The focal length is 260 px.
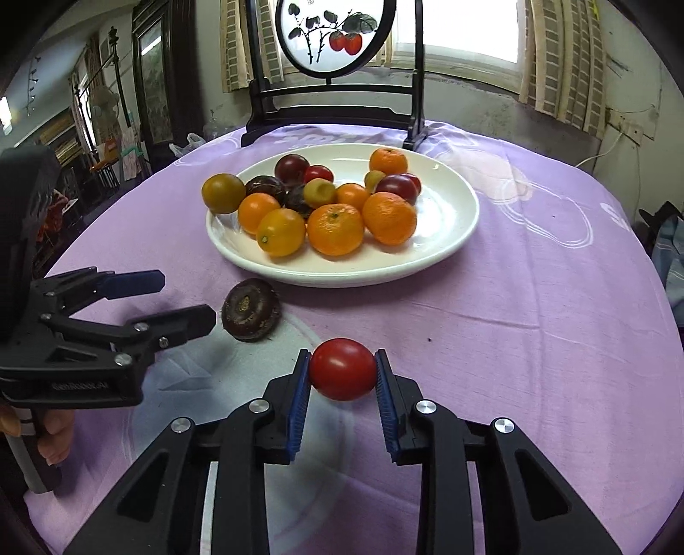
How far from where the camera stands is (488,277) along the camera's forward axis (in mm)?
190

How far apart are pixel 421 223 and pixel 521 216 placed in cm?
13.3

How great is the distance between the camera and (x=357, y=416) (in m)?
0.130

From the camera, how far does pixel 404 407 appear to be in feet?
0.263

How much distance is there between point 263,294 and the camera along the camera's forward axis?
163 millimetres

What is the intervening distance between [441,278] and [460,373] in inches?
3.05

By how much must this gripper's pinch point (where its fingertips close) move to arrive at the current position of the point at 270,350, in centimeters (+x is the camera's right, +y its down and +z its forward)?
(-4.7, 0.1, 3.0)

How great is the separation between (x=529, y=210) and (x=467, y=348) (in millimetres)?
217

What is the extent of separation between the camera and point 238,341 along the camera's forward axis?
16.4 cm

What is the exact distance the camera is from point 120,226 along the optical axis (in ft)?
0.945

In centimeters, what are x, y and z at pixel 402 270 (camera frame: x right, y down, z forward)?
(3.4, -1.2, 14.9)

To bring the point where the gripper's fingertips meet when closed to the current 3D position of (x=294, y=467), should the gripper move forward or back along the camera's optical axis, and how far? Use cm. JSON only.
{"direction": "back", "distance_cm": 1.8}

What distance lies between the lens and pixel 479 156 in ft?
1.125

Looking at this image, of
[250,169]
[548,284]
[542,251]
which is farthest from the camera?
[250,169]

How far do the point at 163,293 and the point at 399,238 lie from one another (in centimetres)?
20.5

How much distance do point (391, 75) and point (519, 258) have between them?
991mm

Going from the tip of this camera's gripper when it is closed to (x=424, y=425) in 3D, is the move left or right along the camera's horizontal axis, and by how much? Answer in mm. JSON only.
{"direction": "right", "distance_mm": 24}

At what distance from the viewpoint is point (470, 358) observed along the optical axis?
0.147 metres

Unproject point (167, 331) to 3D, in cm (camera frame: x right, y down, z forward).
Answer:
(-8.3, 1.9, 10.3)

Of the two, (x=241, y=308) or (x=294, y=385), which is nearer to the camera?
(x=294, y=385)

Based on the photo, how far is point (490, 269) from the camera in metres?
0.195

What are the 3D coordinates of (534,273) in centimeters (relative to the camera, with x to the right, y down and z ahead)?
(16.8, -1.5, 18.8)

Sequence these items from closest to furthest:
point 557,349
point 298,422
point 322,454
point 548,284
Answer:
1. point 298,422
2. point 322,454
3. point 557,349
4. point 548,284

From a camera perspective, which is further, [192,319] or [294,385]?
[192,319]

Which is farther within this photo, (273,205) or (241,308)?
(273,205)

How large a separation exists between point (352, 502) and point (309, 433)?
4.4cm

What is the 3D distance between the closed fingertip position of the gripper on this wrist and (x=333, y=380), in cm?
2.6
